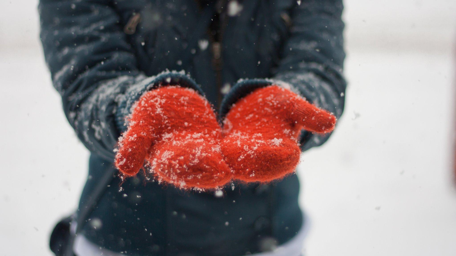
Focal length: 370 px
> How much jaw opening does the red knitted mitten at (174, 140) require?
112 millimetres
